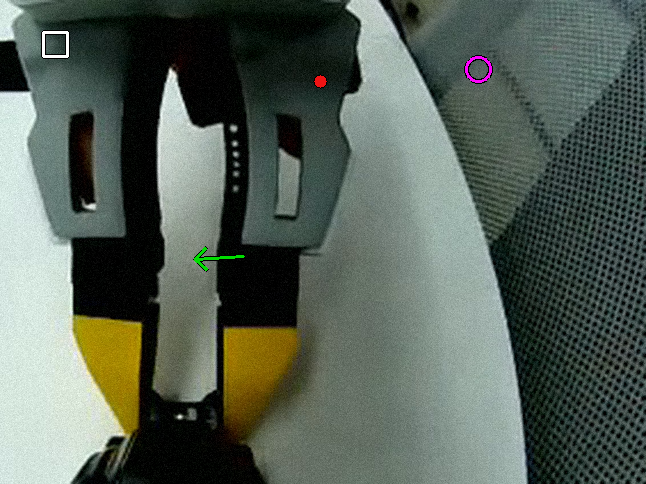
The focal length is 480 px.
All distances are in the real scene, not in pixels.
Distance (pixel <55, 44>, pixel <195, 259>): 0.106 m
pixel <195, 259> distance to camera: 0.191 m
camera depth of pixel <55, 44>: 0.106 m
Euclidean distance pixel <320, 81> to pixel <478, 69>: 0.255 m
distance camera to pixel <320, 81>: 0.120 m
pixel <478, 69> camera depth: 0.329 m
